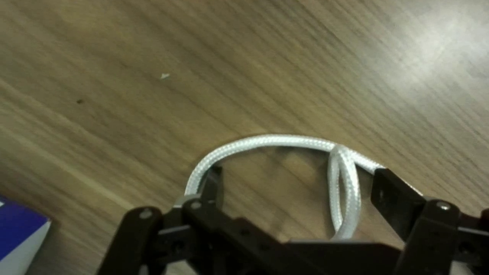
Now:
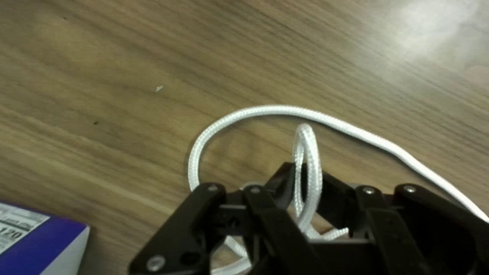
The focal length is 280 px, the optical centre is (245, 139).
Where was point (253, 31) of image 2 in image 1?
[292, 32]
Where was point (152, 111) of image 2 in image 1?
[151, 101]
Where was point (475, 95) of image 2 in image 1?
out of view
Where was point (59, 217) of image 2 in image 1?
[15, 204]
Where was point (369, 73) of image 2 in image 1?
[413, 109]
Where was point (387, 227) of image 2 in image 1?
on the gripper
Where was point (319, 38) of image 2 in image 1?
[367, 57]
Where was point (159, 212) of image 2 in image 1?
hidden
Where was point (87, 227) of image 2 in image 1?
[47, 221]
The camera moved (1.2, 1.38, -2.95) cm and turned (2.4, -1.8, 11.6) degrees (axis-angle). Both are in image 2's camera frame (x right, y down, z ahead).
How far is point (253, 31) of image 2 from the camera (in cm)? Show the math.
In image 1: (292, 32)
Lens distortion: small
Without the rotation = (292, 32) rotated by (-2.4, 1.8, -11.6) degrees = (279, 37)
Parallax in x = 279 - 253 = 26 px
Pixels from centre = 279 - 245 = 34 px
Depth = (focal length × move right - pixels from centre × move ahead) / parallax = (280 × 1.2 - 34 × (-2.95)) / 26 = (336 - (-100.3)) / 26 = 436.3 / 26 = 16.8 cm
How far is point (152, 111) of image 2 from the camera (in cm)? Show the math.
In image 1: (151, 101)
Lens distortion: small
Without the rotation = (151, 101) rotated by (-2.4, 1.8, -11.6) degrees = (156, 132)
Parallax in y = 132 - 111 = 21 px
Pixels from centre = 132 - 139 = -7 px
Depth = (focal length × move down - pixels from centre × move ahead) / parallax = (280 × 1.38 - (-7) × (-2.95)) / 21 = (386.4 - 20.65) / 21 = 365.75 / 21 = 17.4 cm
